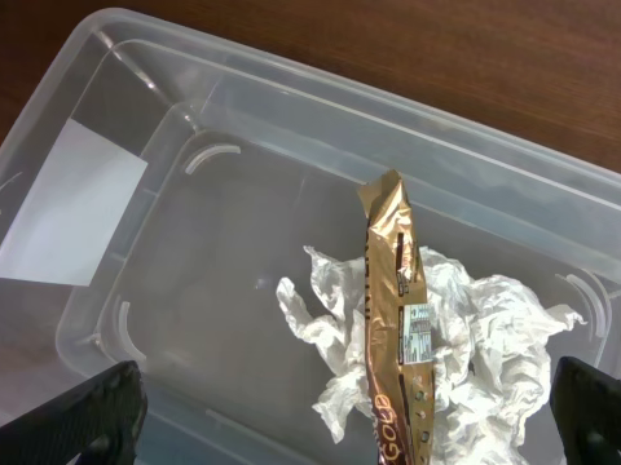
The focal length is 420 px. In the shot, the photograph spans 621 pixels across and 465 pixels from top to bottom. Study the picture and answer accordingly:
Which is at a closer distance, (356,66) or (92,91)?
(92,91)

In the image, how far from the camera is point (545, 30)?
27.0cm

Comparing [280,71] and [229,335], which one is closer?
[280,71]

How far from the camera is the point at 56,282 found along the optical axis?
24.0cm

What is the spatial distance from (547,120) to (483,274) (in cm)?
11.2

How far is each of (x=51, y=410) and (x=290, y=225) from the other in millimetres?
201

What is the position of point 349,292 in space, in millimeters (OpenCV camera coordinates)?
(23, 34, 236)

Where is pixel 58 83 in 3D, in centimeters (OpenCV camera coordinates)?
(-11.4, -6.8, 20.2)

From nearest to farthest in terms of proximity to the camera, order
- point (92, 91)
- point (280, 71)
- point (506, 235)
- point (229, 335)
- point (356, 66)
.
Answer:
point (280, 71)
point (92, 91)
point (506, 235)
point (229, 335)
point (356, 66)

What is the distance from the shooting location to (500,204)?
22.5 cm

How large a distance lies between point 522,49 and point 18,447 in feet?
1.043

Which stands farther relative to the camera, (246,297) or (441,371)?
(246,297)

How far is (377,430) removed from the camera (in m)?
0.201

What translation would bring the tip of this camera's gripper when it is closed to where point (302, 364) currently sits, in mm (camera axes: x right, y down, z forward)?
(-13, 45, 157)

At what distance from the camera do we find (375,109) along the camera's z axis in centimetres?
18.4

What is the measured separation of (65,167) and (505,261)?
24.4 cm

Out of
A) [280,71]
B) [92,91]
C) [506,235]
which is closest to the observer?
[280,71]

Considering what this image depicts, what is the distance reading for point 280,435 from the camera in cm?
24.7

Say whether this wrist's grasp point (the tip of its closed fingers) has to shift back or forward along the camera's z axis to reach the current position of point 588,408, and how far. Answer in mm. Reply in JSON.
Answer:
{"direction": "back", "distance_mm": 18}

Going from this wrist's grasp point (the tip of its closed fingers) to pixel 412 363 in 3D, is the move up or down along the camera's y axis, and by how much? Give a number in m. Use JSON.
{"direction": "down", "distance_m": 0.032}

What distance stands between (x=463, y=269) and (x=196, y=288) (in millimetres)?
166

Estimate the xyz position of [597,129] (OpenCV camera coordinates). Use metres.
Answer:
(0.185, -0.067, 0.253)

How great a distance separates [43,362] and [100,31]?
7.20 inches

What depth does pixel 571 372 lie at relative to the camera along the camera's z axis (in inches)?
3.27

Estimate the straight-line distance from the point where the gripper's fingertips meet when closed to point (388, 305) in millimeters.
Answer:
116

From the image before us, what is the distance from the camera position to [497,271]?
0.792 feet

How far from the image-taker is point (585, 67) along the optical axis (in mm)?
261
